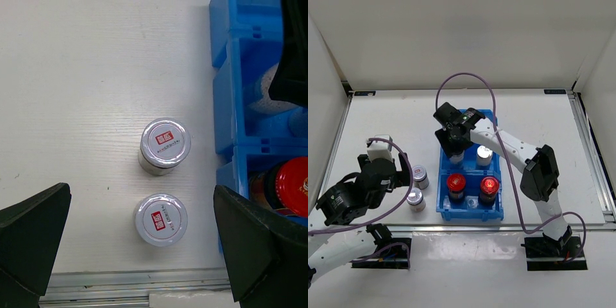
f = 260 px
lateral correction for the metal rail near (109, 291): 0.053 m left
